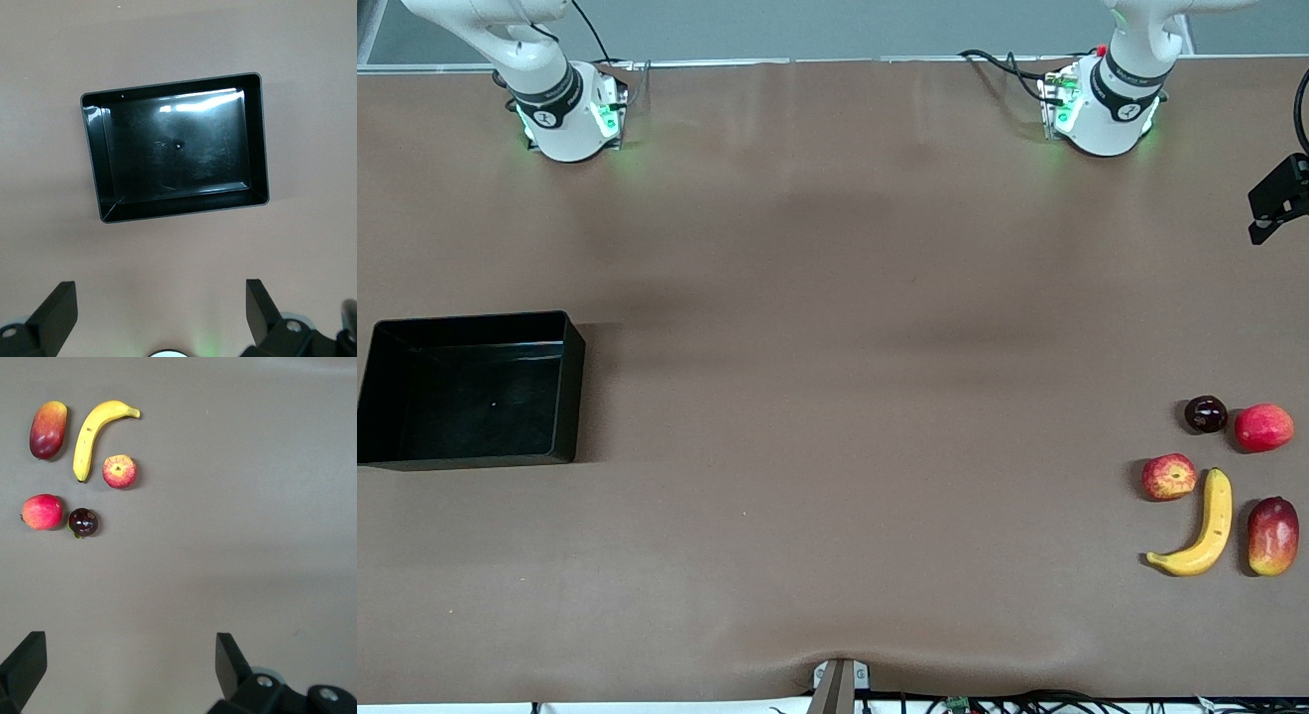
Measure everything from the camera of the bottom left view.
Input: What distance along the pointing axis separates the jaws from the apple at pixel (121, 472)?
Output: 41.7cm
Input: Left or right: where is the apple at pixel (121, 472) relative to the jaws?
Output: left
